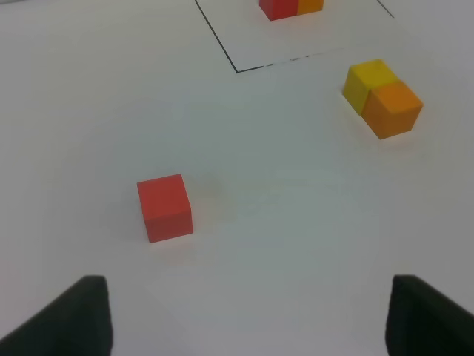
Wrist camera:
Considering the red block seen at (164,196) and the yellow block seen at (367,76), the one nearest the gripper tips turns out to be the red block.
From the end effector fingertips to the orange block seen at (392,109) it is 378 millimeters.
